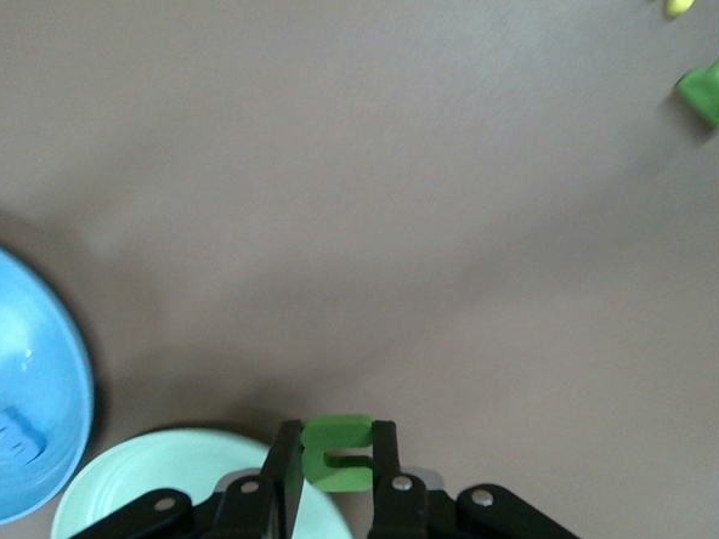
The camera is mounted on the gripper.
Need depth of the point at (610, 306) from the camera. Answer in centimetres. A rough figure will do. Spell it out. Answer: Twenty-six centimetres
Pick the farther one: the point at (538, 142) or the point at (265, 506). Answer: The point at (538, 142)
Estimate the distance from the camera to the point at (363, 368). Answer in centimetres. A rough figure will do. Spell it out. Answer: Twenty-eight centimetres
